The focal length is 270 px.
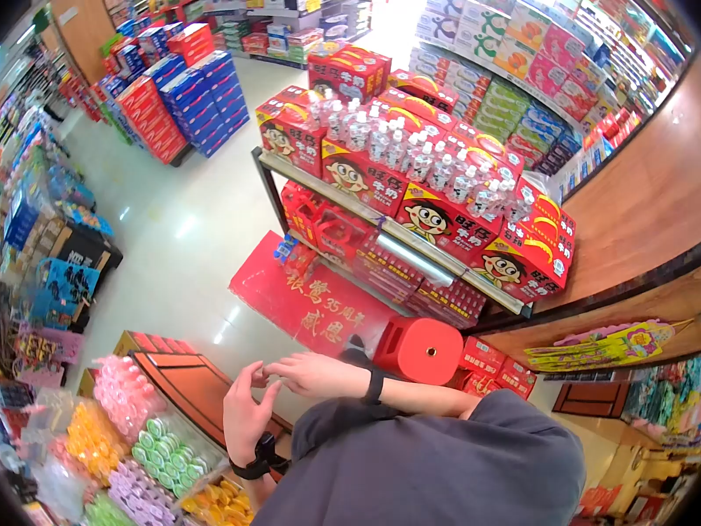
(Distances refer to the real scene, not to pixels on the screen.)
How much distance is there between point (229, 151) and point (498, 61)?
2195 millimetres

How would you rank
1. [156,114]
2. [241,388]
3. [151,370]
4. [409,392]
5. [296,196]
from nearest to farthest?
1. [241,388]
2. [409,392]
3. [151,370]
4. [296,196]
5. [156,114]

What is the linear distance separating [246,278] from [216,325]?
0.75 metres

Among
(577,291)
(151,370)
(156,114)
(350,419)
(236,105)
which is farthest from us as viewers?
(236,105)

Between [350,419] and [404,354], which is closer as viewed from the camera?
[350,419]

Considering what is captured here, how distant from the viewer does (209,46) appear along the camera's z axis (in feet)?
4.46

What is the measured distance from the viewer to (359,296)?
1.68 m

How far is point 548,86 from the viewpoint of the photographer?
1.22m

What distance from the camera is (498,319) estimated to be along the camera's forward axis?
99.9cm

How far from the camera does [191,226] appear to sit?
1.97 m

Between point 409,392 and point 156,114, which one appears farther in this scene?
point 156,114

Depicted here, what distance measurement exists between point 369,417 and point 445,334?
31.19 inches

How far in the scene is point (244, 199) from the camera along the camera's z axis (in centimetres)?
177.3

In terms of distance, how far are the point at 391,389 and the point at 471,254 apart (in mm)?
535

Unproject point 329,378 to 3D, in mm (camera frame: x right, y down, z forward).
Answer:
(-34, 188, 408)

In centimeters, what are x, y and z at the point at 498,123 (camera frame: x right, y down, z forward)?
(130.6, -121.1, 186.0)

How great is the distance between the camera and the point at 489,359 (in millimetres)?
1175

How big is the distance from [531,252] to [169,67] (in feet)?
7.57

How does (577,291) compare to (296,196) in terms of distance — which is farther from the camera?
(296,196)

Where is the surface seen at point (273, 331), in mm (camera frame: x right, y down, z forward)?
(-464, 413, 1538)

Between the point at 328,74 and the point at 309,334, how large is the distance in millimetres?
1357

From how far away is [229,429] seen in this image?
0.32 meters

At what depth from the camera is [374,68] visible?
775 millimetres
